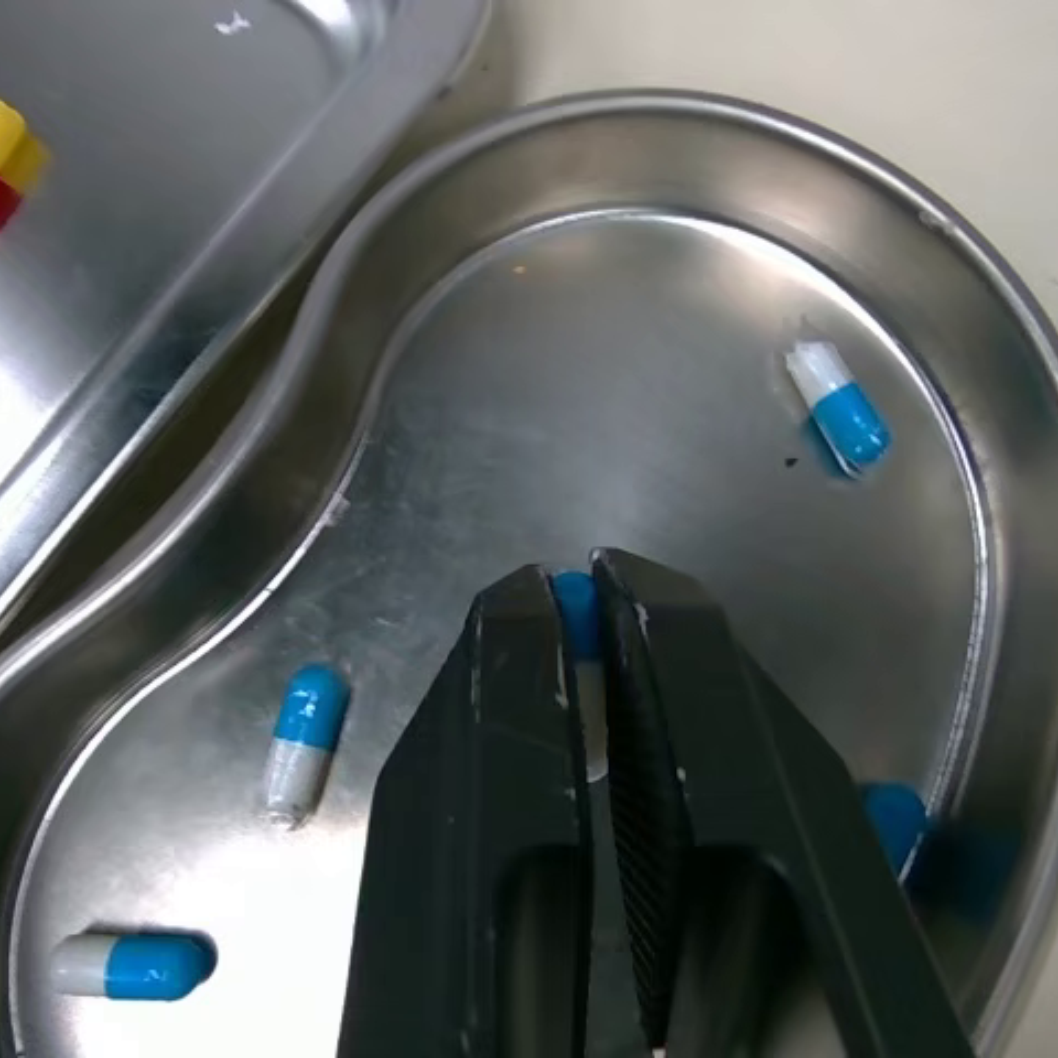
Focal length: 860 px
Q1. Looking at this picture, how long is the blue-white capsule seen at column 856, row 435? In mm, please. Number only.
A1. 21

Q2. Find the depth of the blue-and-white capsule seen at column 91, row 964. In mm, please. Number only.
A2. 105

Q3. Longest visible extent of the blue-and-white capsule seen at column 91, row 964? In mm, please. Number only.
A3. 19

